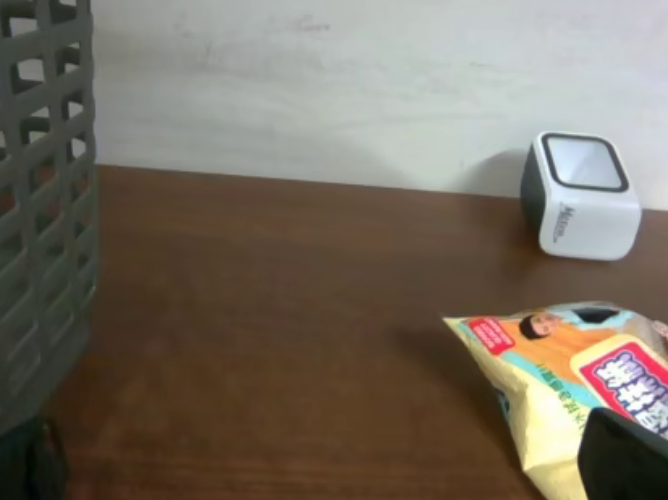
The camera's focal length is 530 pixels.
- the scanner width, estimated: 10.9 centimeters
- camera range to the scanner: 48.9 centimeters
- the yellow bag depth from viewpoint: 29.7 centimeters
